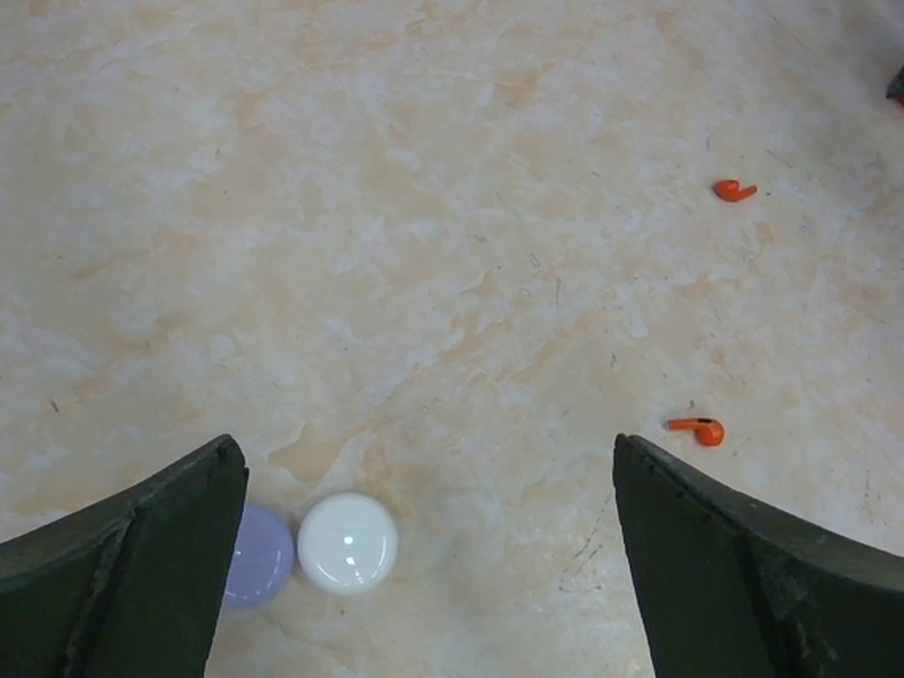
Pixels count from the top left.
distance from fingertips to the orange earbud near <708, 431> (inches) ... 10.5
